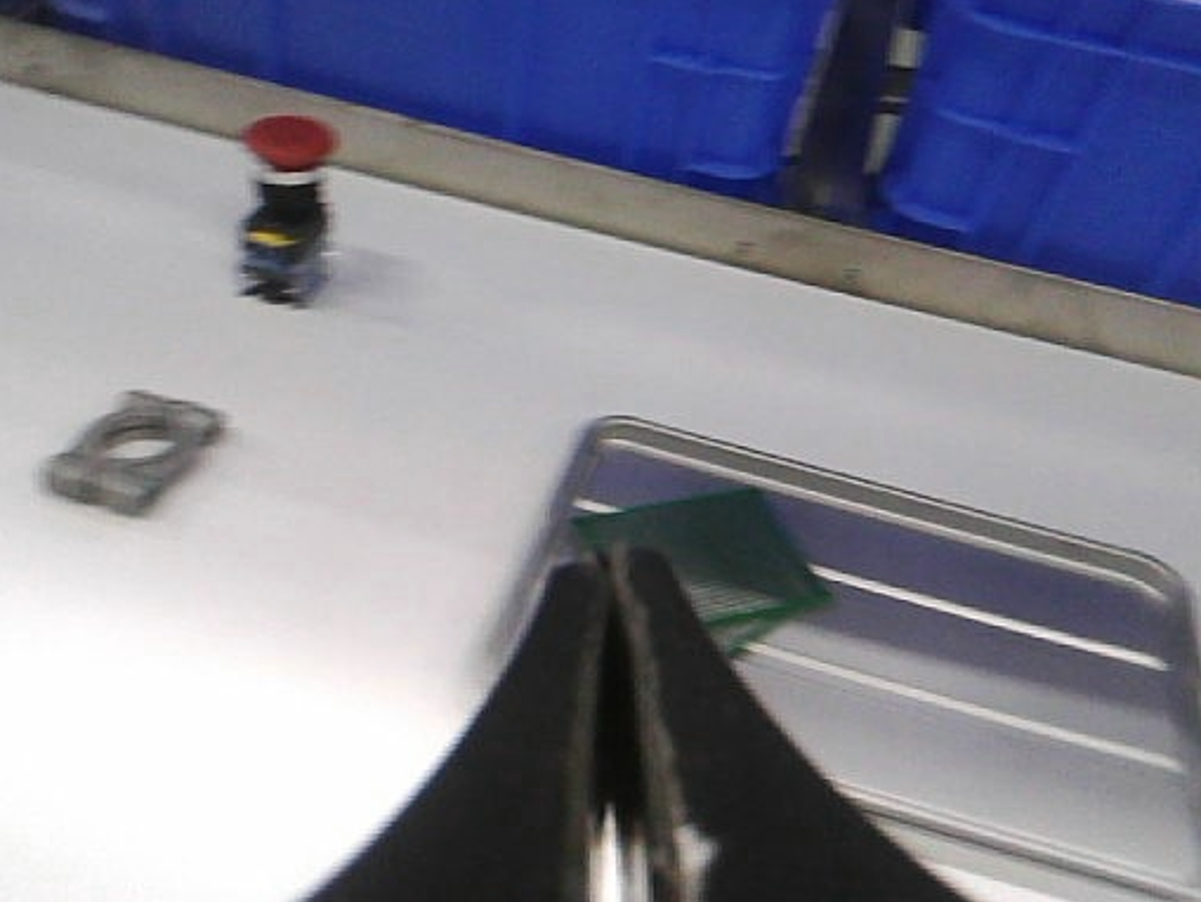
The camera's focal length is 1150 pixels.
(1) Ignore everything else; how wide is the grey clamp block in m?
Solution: 0.050m
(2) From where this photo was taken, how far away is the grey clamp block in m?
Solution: 0.392m
